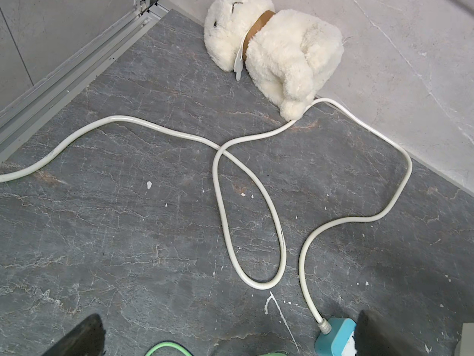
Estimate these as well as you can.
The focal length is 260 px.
The blue power strip at column 336, row 352 — left of the gripper or not?
No
Would the blue power strip at column 336, row 352 remain out ahead of the end effector after it moves 0.06 m forward?
Yes
Is it an upward or downward move in the gripper's image to point at the blue power strip at column 336, row 352?
Down
